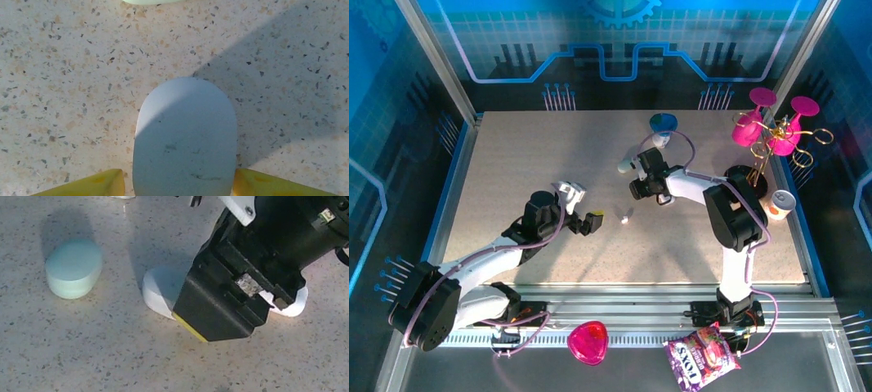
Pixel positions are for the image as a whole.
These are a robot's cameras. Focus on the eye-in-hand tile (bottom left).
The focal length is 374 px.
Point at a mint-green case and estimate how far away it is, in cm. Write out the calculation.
Location: (74, 269)
Edge pixels: (45, 269), (100, 269)
Apparent span = 100 - 45 = 55 px
True span ~ 4.5 cm
Depth = focal length * true span / apparent span = 374 * 4.5 / 55 = 30.6 cm
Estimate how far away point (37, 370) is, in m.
0.267
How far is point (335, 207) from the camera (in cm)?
19.9
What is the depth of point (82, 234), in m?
0.380
